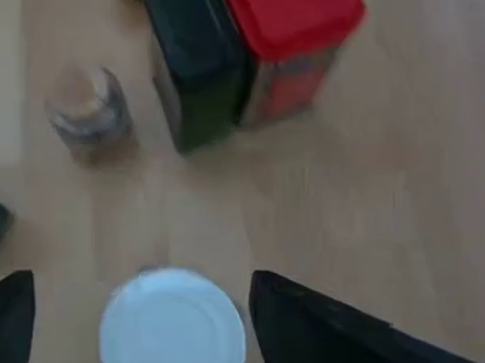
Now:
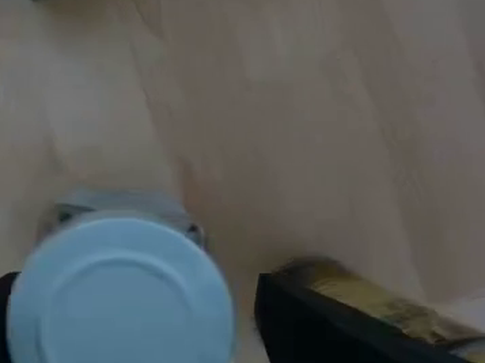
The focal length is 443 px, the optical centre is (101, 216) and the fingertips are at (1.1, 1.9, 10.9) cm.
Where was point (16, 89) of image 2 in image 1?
[152, 208]
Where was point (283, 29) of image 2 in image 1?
[365, 215]
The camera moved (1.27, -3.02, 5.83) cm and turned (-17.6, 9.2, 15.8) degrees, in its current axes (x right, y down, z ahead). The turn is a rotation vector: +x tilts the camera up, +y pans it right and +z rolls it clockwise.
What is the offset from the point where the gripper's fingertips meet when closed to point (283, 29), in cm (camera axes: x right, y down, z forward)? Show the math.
Same point in image 1: (365, 215)
Lens distortion: small, but the shift is too small to rely on once the turn is undone
Depth ≈ 17.6 cm
Right of the camera = (x - centre x) × depth / focal length = (283 - 101) × 17.6 / 443 = 7.2 cm
Down from the camera = (y - centre y) × depth / focal length = (29 - 216) × 17.6 / 443 = -7.4 cm
Offset = (right, down, depth) - fingertips = (7.2, -7.4, 17.6) - (1.1, 1.9, 10.9) = (6.1, -9.3, 6.7) cm
Would the fingertips close on that exact spot? no
